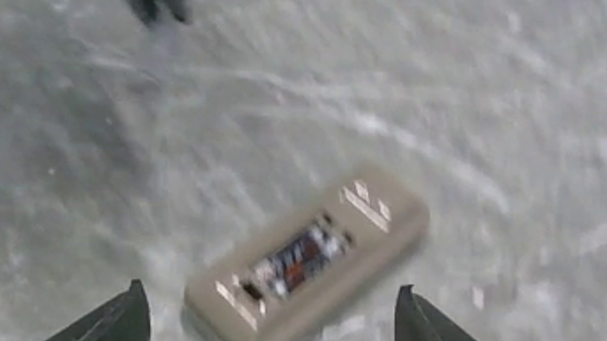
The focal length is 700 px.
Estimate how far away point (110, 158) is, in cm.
34.7
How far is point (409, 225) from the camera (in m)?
0.344
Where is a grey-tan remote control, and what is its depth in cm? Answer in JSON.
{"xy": [268, 294], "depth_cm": 29.6}
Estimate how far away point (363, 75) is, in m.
0.433
